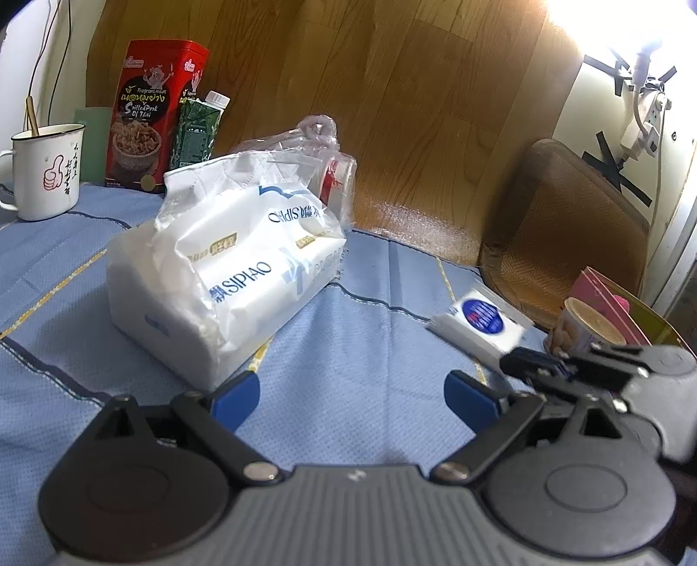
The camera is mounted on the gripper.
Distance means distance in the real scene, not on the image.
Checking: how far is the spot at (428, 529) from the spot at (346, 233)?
~0.357 metres
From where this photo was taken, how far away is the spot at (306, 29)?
~0.312 metres
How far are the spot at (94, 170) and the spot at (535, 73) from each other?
~0.609 metres
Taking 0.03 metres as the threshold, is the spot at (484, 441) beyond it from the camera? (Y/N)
Y
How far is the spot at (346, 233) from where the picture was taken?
~0.379 metres
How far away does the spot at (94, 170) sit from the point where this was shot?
~0.279 metres
